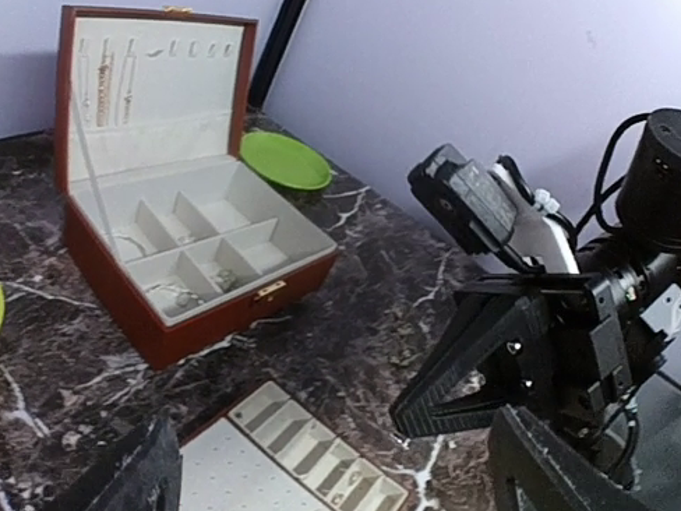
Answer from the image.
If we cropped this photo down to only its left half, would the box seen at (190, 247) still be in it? Yes
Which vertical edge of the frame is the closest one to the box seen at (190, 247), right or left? Left
